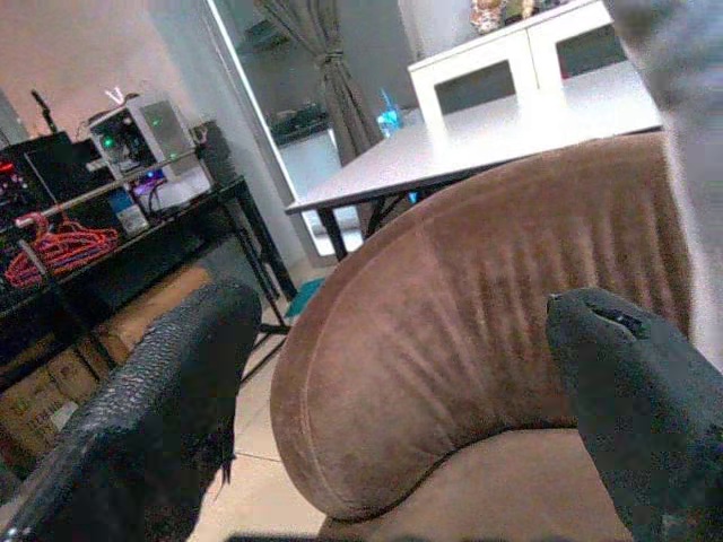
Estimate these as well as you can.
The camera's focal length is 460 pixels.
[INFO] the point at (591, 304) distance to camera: 3.4 inches
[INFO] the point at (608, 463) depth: 3.2 inches
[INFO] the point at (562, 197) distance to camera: 24.7 inches
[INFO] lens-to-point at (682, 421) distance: 2.4 inches
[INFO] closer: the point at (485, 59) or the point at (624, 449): The point at (624, 449)
